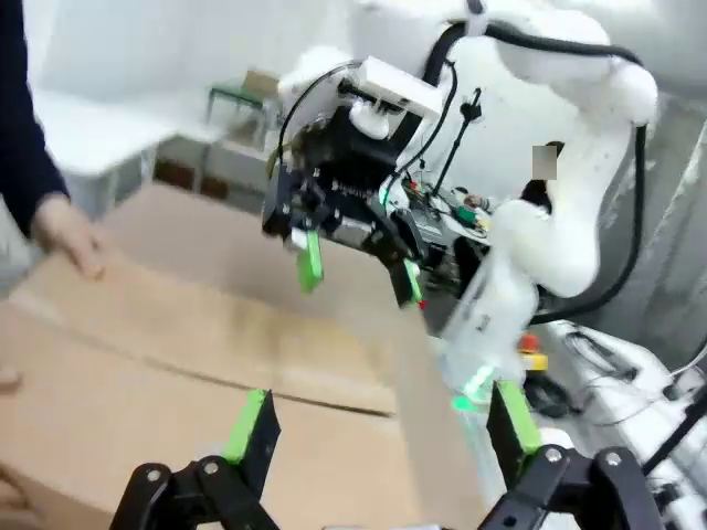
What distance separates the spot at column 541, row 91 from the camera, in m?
2.702 metres.

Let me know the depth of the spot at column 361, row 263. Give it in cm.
81.5 centimetres.

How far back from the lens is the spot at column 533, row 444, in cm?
9.7 centimetres.

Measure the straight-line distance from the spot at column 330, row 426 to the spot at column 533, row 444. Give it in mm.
212 millimetres.

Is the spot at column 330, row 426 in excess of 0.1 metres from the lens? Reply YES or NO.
YES.

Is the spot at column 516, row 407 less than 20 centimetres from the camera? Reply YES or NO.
YES.

